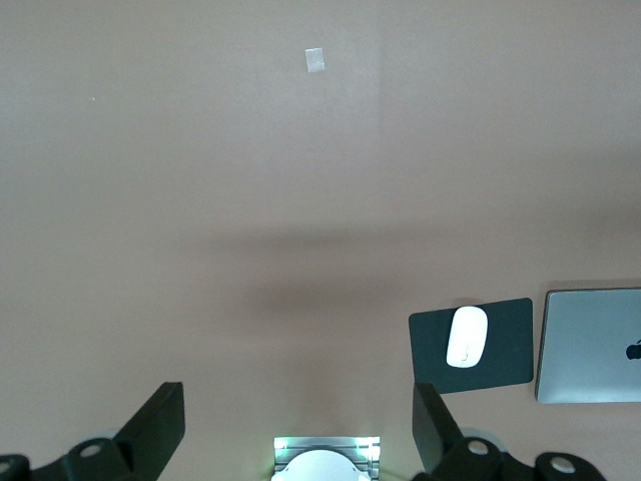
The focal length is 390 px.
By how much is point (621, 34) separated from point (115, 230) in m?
0.794

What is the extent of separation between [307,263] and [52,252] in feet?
1.368

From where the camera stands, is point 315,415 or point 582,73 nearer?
point 582,73

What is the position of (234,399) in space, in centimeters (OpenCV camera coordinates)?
(-16.1, 28.0, 70.0)

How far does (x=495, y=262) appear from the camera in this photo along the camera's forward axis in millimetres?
624

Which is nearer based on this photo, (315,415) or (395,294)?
(395,294)

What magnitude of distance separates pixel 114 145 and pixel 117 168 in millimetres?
34

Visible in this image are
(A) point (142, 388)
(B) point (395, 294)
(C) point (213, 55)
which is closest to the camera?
(C) point (213, 55)

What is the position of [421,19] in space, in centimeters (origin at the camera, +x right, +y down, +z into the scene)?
(13.4, -31.0, 53.0)

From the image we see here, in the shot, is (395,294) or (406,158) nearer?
(406,158)

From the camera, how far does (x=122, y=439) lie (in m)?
0.114

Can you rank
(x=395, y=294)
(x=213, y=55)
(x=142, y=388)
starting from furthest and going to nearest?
(x=142, y=388), (x=395, y=294), (x=213, y=55)

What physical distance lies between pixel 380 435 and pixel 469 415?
0.167m

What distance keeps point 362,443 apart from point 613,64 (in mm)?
734

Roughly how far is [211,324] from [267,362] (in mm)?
118

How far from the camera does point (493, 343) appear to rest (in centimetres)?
65.6

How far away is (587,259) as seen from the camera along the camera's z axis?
621mm

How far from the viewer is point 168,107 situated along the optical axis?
0.565 meters

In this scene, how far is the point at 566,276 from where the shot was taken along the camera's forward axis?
63.0 centimetres

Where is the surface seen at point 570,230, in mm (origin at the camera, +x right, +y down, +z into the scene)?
(390, -22, 609)

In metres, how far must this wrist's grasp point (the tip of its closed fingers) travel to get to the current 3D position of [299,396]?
0.574

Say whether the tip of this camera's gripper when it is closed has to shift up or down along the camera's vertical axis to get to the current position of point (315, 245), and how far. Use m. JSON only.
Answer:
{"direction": "up", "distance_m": 0.062}

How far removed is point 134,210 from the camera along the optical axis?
607 millimetres

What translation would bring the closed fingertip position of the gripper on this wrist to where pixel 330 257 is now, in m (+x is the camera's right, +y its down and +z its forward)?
(0.021, -0.043, 0.461)

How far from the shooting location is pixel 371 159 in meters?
0.584

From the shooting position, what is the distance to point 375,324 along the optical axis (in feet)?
2.154

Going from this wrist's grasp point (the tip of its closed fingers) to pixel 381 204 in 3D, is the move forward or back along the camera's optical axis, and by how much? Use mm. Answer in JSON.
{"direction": "forward", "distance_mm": 437}
